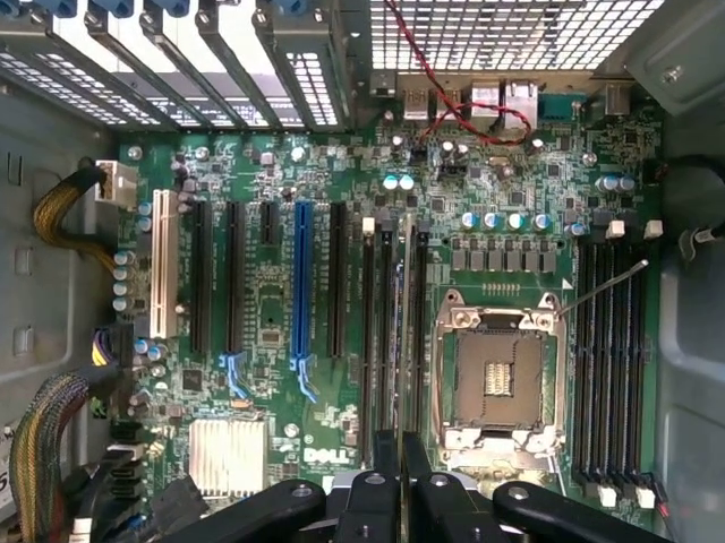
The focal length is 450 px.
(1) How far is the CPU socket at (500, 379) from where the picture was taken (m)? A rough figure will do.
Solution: 0.26 meters
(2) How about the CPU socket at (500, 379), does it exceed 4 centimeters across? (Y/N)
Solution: Y
